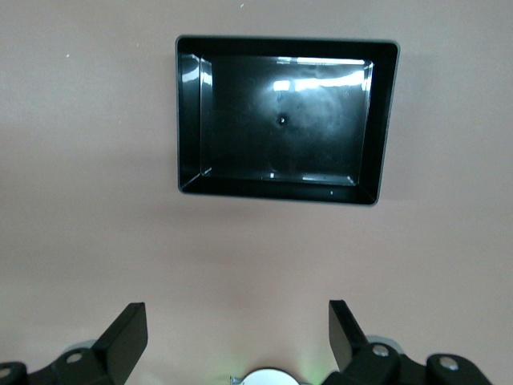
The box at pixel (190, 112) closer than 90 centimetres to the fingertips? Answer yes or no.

yes

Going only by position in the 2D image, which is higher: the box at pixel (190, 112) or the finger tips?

the box at pixel (190, 112)

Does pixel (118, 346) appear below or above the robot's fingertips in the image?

below

